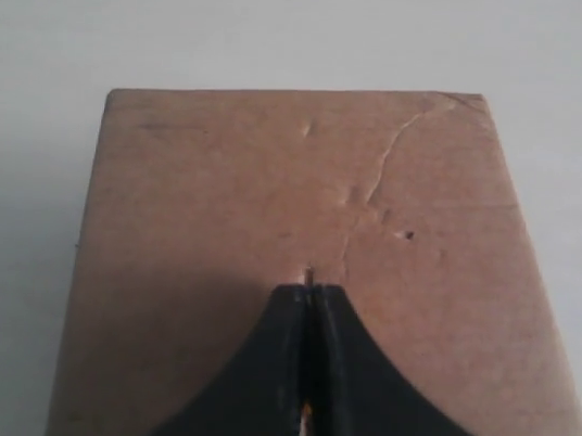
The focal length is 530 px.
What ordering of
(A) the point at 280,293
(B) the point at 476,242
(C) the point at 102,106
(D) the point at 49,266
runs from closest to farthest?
(A) the point at 280,293 < (B) the point at 476,242 < (D) the point at 49,266 < (C) the point at 102,106

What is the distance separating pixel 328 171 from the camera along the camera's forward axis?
0.558ft

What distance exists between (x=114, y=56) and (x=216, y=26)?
67 millimetres

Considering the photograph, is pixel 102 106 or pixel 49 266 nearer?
pixel 49 266

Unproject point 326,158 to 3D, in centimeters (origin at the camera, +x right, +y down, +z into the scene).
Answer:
(1.1, -1.9, 17.2)

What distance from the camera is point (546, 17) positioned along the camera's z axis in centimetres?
36.8

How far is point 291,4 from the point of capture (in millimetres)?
357

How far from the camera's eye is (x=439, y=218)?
0.540 feet

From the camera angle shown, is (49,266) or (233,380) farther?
(49,266)

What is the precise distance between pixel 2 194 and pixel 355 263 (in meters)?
0.20

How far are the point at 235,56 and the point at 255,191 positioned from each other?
0.629ft

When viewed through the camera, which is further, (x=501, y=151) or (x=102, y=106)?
(x=102, y=106)

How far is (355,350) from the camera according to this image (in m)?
0.09

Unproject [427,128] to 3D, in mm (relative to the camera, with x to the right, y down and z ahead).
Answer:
(47, -31, 181)

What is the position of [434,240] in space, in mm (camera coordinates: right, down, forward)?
(43, 7, 161)

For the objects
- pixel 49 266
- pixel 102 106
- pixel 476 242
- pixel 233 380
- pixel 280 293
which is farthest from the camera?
pixel 102 106

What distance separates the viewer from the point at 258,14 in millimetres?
350

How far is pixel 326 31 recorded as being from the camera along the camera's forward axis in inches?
13.66

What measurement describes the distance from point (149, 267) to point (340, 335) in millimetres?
75

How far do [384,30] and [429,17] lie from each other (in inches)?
1.41

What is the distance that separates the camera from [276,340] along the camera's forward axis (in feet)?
0.30

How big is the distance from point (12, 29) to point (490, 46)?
0.30 m

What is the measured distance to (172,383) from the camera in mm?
138
